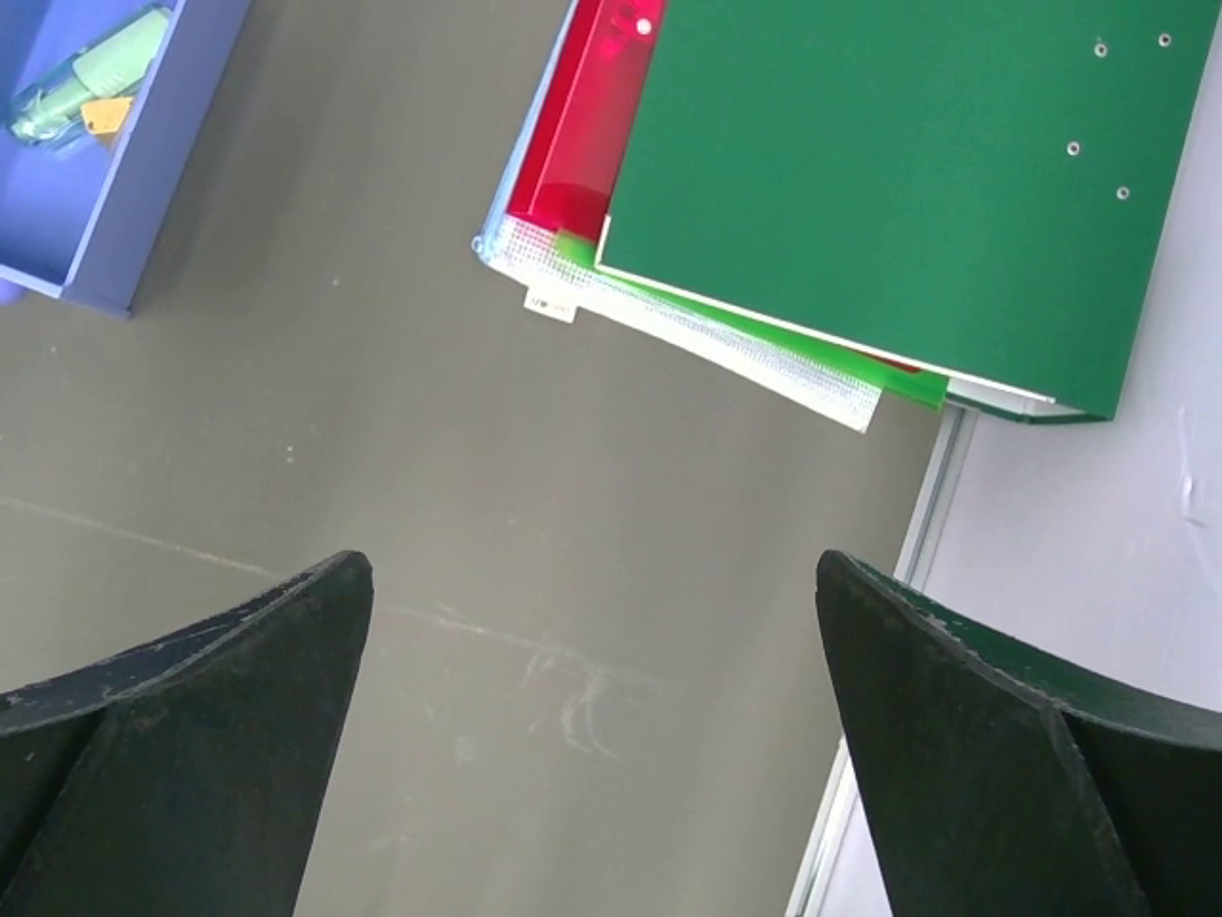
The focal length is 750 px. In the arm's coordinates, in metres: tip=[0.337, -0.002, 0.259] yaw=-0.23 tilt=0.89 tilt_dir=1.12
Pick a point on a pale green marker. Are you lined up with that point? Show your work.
Pale green marker: pixel (107, 71)
Going straight down, the gripper lands at: (476, 497)
Error right in the image ≈ -0.159 m
Error up in the image ≈ 0.185 m
Image right, in the arm's axes = (cos(yaw), sin(yaw)) = (cos(-0.23), sin(-0.23)) = (0.974, -0.228)
Image up, in the arm's axes = (-sin(yaw), cos(yaw)) = (0.228, 0.974)
Move = error right × image right + error up × image up = -0.159 × (0.974, -0.228) + 0.185 × (0.228, 0.974) = (-0.113, 0.216) m
Goal = tip + move = (0.337, -0.002) + (-0.113, 0.216) = (0.224, 0.214) m
Length of the move = √((-0.113)² + 0.216²) = 0.244 m
Lined up (within 0.02 m)? 0.244 ≥ 0.02, so no
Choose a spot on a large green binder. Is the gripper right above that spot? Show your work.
Large green binder: pixel (927, 182)
Going straight down, the gripper lands at: (476, 497)
Error right in the image ≈ 0.222 m
Error up in the image ≈ 0.163 m
Image right, in the arm's axes = (cos(yaw), sin(yaw)) = (cos(-0.23), sin(-0.23)) = (0.974, -0.228)
Image up, in the arm's axes = (-sin(yaw), cos(yaw)) = (0.228, 0.974)
Move = error right × image right + error up × image up = 0.222 × (0.974, -0.228) + 0.163 × (0.228, 0.974) = (0.253, 0.108) m
Goal = tip + move = (0.337, -0.002) + (0.253, 0.108) = (0.590, 0.106) m
Length of the move = √(0.253² + 0.108²) = 0.275 m
Lined up (within 0.02 m)? 0.275 ≥ 0.02, so no
